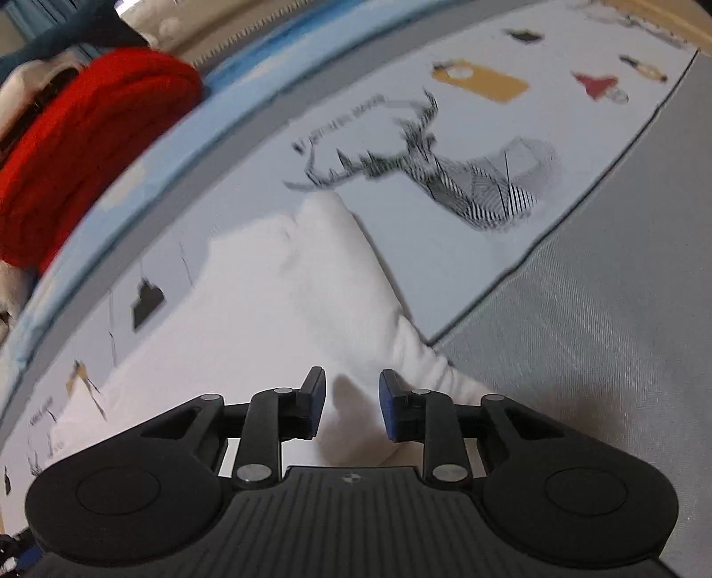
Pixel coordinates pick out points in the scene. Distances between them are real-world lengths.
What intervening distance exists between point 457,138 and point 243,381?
271mm

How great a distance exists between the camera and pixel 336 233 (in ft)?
0.739

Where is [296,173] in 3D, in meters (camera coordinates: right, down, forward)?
(-0.058, -0.125, 0.318)

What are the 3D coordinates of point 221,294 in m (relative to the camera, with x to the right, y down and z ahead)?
(-0.116, -0.003, 0.277)

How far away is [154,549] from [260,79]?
59.5 centimetres

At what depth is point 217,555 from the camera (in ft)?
0.114

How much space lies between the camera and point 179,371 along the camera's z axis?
255 millimetres

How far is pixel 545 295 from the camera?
0.181 meters

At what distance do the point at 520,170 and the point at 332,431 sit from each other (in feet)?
0.766

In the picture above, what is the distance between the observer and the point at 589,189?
19.9cm

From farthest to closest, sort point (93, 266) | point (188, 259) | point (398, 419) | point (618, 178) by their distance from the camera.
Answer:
point (93, 266) → point (188, 259) → point (618, 178) → point (398, 419)

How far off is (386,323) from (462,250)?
0.075 meters

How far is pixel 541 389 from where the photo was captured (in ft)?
0.520

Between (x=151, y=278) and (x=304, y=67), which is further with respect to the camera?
(x=304, y=67)

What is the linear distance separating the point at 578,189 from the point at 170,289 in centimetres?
38.7

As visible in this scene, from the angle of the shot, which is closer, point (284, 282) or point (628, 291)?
point (628, 291)

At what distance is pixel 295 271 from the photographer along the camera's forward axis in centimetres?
25.7

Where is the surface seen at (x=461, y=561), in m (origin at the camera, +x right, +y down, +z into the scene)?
(0.016, 0.038, 0.035)

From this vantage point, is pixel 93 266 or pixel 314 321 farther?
pixel 93 266

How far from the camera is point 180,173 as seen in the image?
0.426m

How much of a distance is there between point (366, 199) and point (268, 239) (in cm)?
9.4

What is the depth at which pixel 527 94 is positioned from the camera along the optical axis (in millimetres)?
268

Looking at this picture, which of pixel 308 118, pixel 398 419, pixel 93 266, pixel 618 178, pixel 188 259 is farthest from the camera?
pixel 93 266
